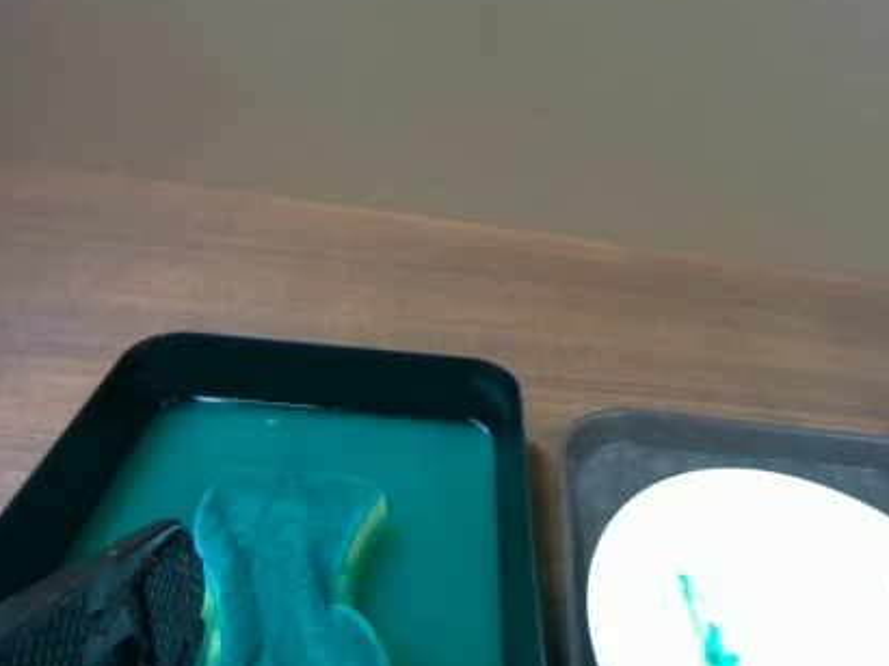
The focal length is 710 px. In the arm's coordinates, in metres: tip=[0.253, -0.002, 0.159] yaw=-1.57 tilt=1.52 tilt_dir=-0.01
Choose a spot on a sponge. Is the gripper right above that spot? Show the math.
Sponge: at (290, 565)
Going straight down, the gripper lands: below the picture
Gap right in the picture ≈ -0.070 m
Gap up in the picture ≈ 0.104 m
Picture right, in the arm's axes = (cos(yaw), sin(yaw)) = (cos(-1.57), sin(-1.57)) = (0.001, -1.000)
Picture up, in the arm's axes = (-sin(yaw), cos(yaw)) = (1.000, 0.001)
Move = gap right × picture right + gap up × picture up = -0.070 × (0.001, -1.000) + 0.104 × (1.000, 0.001) = (0.104, 0.070) m
New position = tip + move = (0.253, -0.002) + (0.104, 0.070) = (0.357, 0.068) m
Length of the move = √(0.104² + 0.070²) = 0.125 m
Lined up (within 0.02 m)? 0.125 ≥ 0.02, so no
